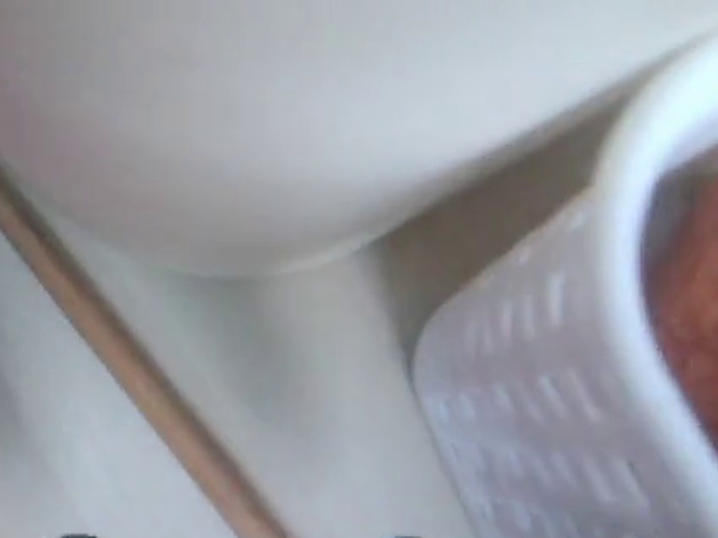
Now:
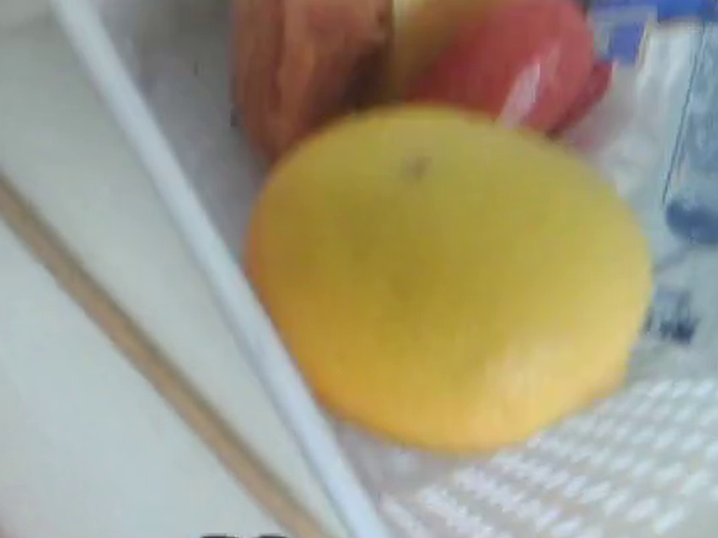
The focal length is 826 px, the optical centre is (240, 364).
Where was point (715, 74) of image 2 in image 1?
out of view
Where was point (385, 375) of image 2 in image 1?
out of view
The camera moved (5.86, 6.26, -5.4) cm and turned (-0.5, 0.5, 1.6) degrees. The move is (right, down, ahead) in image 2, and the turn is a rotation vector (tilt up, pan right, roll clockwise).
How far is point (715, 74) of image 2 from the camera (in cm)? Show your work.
Match in image 1: out of view, so can't triangulate
Depth by eye ≈ 15.2 cm
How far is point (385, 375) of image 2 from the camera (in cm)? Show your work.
Match in image 1: out of view, so can't triangulate
Depth by eye ≈ 10.8 cm
